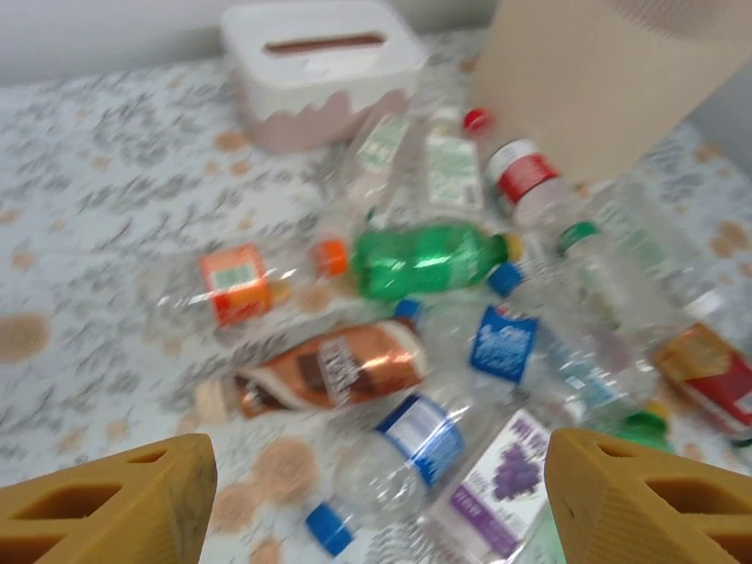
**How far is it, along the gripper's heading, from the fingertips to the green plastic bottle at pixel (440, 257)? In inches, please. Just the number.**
11.6

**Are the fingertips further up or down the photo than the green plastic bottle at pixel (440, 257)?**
down

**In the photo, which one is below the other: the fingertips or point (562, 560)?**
point (562, 560)

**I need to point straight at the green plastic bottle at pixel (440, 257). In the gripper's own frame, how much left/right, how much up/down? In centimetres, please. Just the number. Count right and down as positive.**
[5.3, 7.8]

